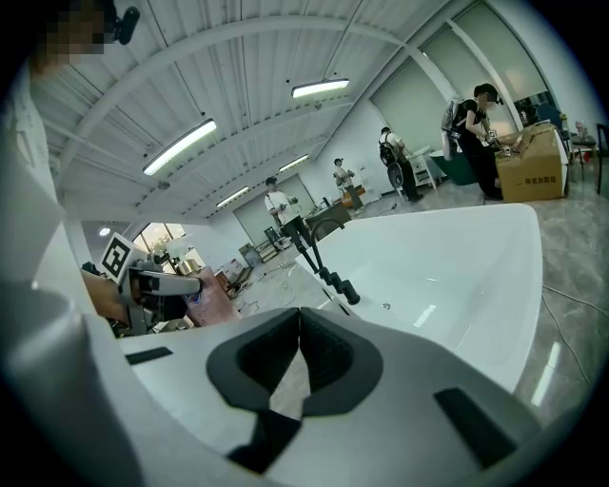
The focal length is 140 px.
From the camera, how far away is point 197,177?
2764 millimetres

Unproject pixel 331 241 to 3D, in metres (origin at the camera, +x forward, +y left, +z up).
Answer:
(1.432, -0.281, -0.005)

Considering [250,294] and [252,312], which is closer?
[252,312]

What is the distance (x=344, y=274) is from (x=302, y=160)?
187.77 inches

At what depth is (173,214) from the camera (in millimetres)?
3341

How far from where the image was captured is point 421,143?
2341 millimetres

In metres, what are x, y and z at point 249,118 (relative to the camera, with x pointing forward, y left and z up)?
(2.119, 1.008, 2.288)

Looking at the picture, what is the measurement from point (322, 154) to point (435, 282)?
5420 millimetres

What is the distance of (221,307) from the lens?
0.20 m

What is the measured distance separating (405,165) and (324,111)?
256.1cm

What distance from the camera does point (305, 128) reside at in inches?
142.18

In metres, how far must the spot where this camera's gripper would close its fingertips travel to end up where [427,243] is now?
1.03

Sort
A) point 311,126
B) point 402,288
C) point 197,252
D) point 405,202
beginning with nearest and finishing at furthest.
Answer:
point 402,288
point 405,202
point 311,126
point 197,252

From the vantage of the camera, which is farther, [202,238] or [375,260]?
[202,238]

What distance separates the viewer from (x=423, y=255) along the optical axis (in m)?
0.81

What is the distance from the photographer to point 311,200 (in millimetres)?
5194

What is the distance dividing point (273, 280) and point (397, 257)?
8.458ft

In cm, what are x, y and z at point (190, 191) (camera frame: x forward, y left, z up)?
(307.9, 293.7, 127.6)

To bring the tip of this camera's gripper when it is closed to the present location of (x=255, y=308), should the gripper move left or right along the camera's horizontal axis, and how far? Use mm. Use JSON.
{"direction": "left", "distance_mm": 805}

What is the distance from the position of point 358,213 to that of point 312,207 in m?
1.86

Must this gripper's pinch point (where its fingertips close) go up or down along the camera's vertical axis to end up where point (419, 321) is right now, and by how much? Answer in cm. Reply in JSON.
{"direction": "down", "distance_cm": 41.6}

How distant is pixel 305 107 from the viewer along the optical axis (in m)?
2.54

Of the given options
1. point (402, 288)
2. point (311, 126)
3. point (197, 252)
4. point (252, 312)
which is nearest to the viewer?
point (402, 288)

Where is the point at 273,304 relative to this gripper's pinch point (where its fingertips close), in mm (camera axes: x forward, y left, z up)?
(1931, 447, -915)

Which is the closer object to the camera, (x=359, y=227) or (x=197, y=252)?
(x=359, y=227)

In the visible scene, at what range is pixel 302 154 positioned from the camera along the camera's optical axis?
479.0 centimetres

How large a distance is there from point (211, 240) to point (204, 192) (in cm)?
188.5
